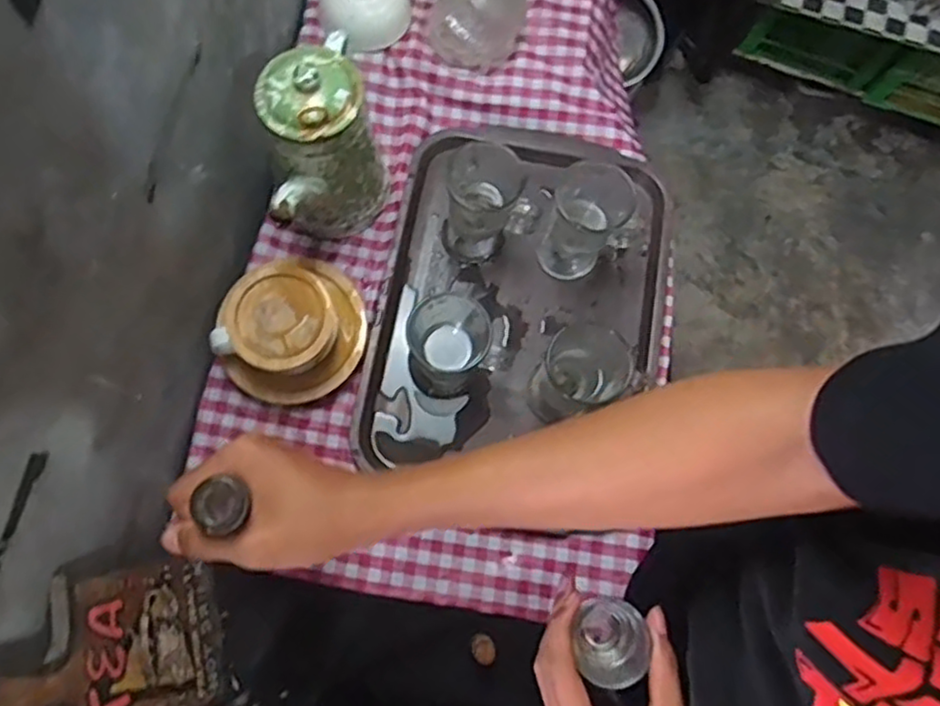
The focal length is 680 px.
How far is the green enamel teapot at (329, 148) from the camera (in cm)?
69.5
